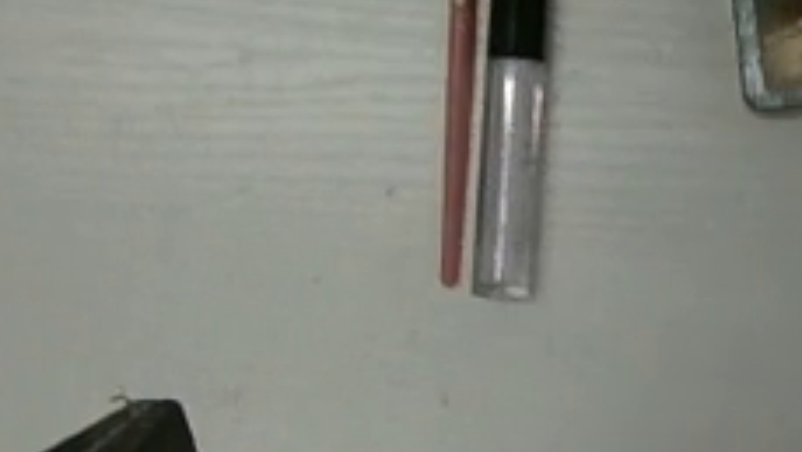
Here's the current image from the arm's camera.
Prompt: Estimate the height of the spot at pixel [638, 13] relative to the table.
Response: 0.0 cm

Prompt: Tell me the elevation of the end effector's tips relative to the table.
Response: 18.2 cm

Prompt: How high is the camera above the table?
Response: 33.0 cm

